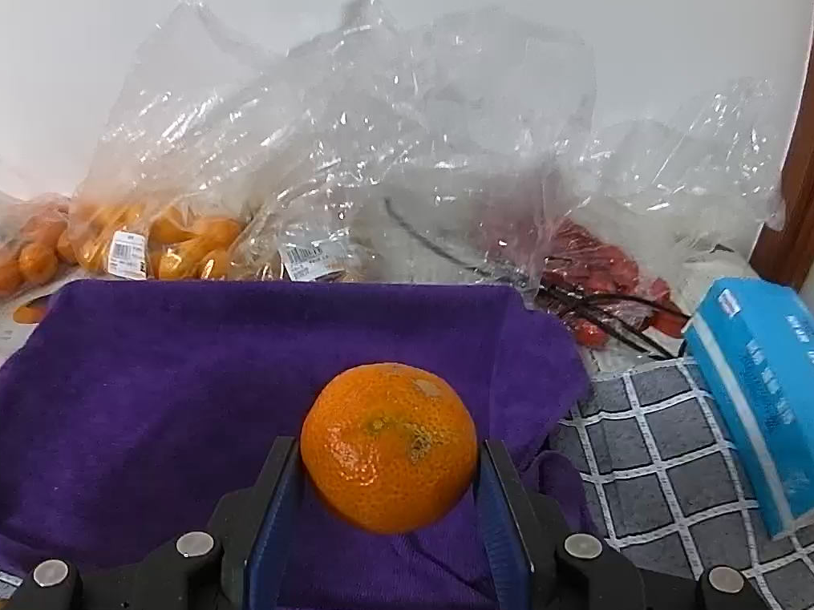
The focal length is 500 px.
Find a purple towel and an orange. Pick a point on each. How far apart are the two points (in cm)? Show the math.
Purple towel: pixel (145, 401), depth ≈ 27.9 cm
Orange: pixel (390, 438), depth ≈ 10.3 cm
Offset in the image plane ≈ 15.4 cm
Depth offset = 27.9 - 10.3 = 17.6 cm
Total distance = √(offset in the image plane² + depth offset²) = √(15.4² + 17.6²) = 23.4 cm
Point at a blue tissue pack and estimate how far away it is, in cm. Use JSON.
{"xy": [795, 416], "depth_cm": 19.1}
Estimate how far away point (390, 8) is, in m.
0.330
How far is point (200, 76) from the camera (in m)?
0.307
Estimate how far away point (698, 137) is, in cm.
30.4
